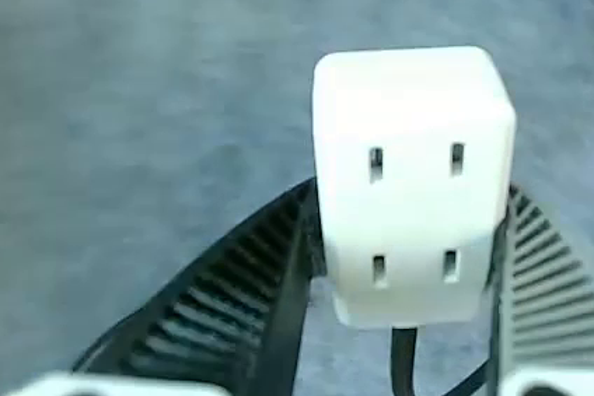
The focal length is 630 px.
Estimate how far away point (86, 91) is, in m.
0.23
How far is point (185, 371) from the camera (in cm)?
8.2
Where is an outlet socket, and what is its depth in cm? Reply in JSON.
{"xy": [413, 139], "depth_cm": 10.7}
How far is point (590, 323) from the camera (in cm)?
8.8
